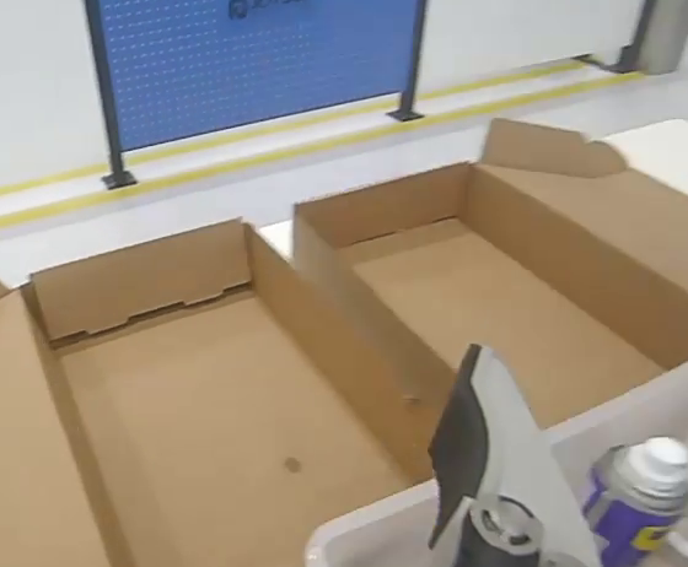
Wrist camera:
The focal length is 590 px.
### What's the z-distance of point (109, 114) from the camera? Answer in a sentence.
Seen from the camera, point (109, 114) lies at a depth of 233.5 centimeters.

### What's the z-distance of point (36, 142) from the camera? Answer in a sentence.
Seen from the camera, point (36, 142) lies at a depth of 223.3 centimeters.

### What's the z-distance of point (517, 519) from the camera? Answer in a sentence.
Seen from the camera, point (517, 519) lies at a depth of 9.2 centimeters.

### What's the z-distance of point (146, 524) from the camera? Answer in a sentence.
Seen from the camera, point (146, 524) lies at a depth of 36.8 centimeters.

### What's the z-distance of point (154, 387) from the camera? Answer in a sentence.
Seen from the camera, point (154, 387) lies at a depth of 46.4 centimeters.

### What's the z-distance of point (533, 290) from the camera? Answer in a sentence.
Seen from the camera, point (533, 290) lies at a depth of 62.0 centimeters.

